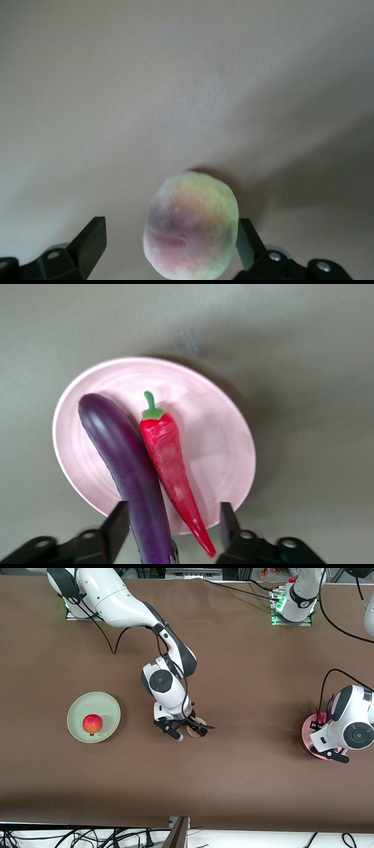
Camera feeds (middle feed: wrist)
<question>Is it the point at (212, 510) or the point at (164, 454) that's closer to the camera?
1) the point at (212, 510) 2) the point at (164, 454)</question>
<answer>2) the point at (164, 454)</answer>
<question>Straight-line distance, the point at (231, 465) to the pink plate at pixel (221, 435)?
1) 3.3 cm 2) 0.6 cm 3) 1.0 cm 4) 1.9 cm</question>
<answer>1) 3.3 cm</answer>
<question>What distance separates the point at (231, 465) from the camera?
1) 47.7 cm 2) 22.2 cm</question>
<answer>2) 22.2 cm</answer>
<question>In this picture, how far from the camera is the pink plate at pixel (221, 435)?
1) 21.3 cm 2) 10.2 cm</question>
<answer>1) 21.3 cm</answer>
